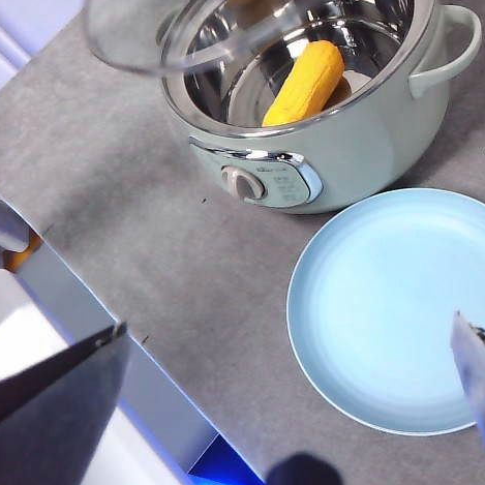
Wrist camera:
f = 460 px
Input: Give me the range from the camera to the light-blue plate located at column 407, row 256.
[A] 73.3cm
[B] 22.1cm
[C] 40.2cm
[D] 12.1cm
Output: C
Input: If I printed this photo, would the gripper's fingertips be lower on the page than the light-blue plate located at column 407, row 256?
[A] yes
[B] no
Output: A
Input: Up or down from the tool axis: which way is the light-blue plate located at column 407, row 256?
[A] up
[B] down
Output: B
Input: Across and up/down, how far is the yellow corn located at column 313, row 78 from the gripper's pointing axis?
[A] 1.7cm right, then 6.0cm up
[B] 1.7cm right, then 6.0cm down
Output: A
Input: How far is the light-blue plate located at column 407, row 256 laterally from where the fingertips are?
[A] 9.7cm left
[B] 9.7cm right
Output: B
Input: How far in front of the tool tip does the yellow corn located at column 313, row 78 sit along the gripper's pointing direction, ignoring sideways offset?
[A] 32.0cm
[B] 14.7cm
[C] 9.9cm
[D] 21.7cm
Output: A
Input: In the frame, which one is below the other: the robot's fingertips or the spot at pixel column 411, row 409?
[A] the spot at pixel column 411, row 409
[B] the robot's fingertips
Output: A
